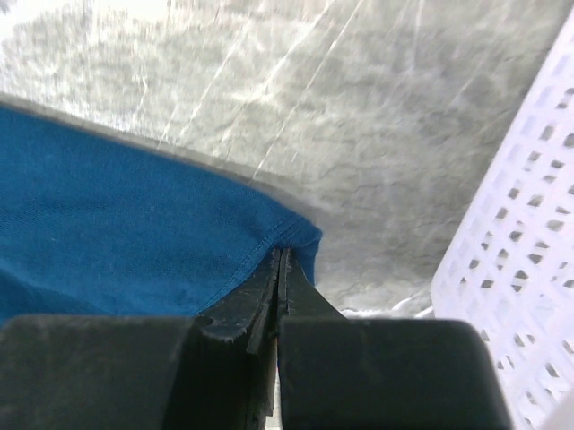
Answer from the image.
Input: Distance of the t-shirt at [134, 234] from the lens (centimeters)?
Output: 15.3
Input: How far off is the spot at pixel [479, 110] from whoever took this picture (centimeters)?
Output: 14.5
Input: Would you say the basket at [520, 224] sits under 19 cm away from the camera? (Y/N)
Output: Y
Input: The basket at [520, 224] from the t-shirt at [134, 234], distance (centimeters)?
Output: 15.2
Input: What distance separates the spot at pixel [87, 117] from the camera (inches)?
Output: 5.2
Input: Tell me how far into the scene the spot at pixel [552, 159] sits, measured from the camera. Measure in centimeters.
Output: 11.5
